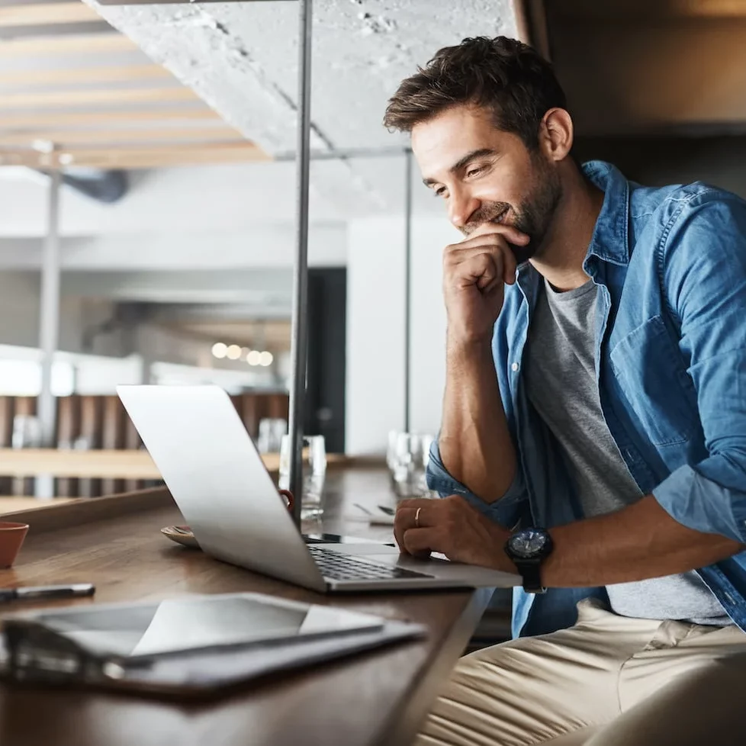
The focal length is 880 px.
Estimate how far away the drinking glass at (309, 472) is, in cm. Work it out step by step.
Opposite edges: (305, 435), (301, 520)
Physical span ≈ 18.5 cm
Span in the image = sqrt((305 - 301)^2 + (520 - 435)^2) = 85 px
Depth = focal length * physical span / span in the image = 880 * 18.5 / 85 = 191.5 cm
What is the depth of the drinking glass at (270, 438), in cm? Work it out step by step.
Opposite edges: (271, 418), (271, 453)
Physical span ≈ 20.6 cm
Span in the image = 453 - 418 = 35 px
Depth = focal length * physical span / span in the image = 880 * 20.6 / 35 = 517.9 cm
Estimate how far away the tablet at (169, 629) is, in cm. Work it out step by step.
Opposite edges: (9, 655), (379, 617)
Physical span ≈ 30.5 cm
Span in the image = sqrt((379 - 9)^2 + (655 - 617)^2) = 372 px
Depth = focal length * physical span / span in the image = 880 * 30.5 / 372 = 72.2 cm
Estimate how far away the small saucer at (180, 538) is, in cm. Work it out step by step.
Opposite edges: (161, 529), (200, 547)
Physical span ≈ 6.2 cm
Span in the image = sqrt((200 - 161)^2 + (547 - 529)^2) = 43 px
Depth = focal length * physical span / span in the image = 880 * 6.2 / 43 = 126.9 cm
